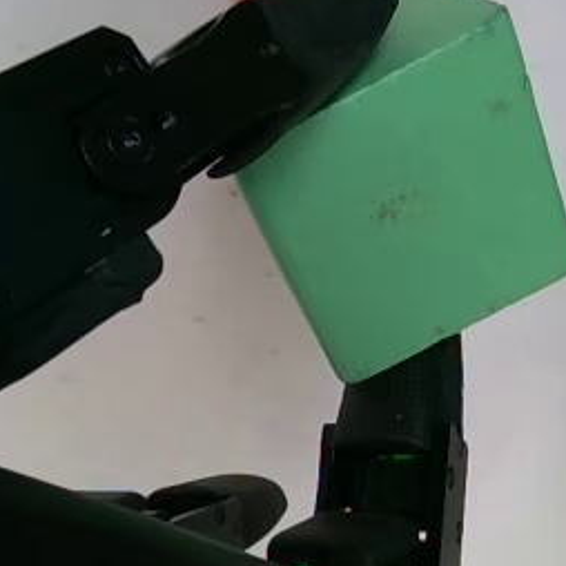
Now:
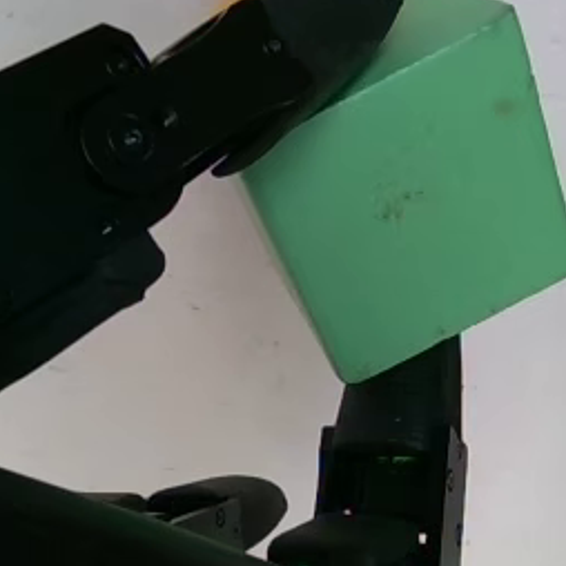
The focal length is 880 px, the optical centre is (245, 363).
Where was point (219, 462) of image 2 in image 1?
[217, 463]
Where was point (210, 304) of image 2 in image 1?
[209, 315]
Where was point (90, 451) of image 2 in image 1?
[93, 459]
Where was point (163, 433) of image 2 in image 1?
[164, 441]
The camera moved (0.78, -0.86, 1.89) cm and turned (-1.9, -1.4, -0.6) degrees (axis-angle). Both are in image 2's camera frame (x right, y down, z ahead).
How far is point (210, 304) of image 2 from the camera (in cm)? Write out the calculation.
Same point in image 1: (209, 315)
Lens distortion: small
Without the rotation = (209, 315) rotated by (1.9, 1.4, 0.6) degrees = (231, 285)
Shift in x = 231 - 210 = 21 px
Pixels from centre = 231 - 245 = -14 px
Depth = (focal length · move right - pixels from centre · move ahead) / shift = (880 · 0.78 - (-14) · 1.89) / 21 = (686.4 - (-26.46)) / 21 = 712.86 / 21 = 33.9 cm
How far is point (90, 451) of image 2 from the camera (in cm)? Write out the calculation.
Same point in image 1: (93, 459)
Lens distortion: small
Without the rotation = (93, 459) rotated by (1.9, 1.4, 0.6) degrees = (115, 428)
Shift in x = 115 - 90 = 25 px
Pixels from centre = 115 - 245 = -130 px
Depth = (focal length · move right - pixels from centre · move ahead) / shift = (880 · 0.78 - (-130) · 1.89) / 25 = (686.4 - (-245.7)) / 25 = 932.1 / 25 = 37.3 cm
